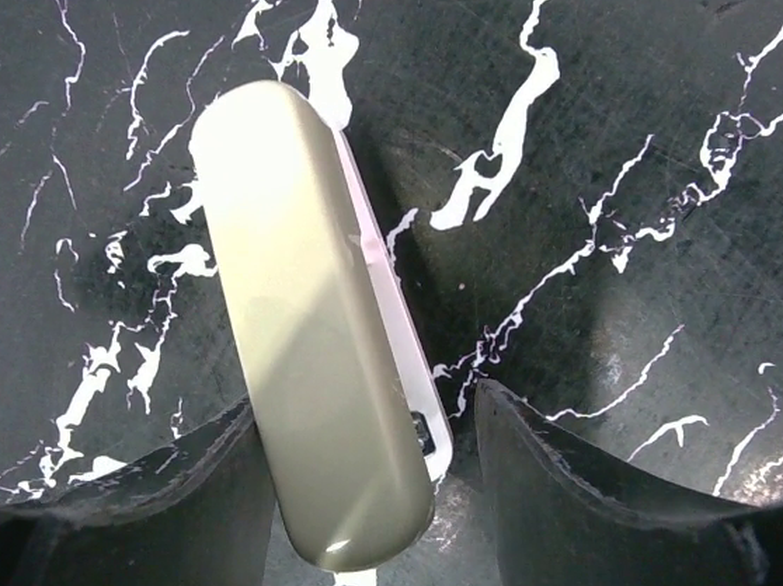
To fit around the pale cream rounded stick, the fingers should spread 0.029 m.
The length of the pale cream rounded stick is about 0.101 m.
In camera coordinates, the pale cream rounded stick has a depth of 0.105 m.
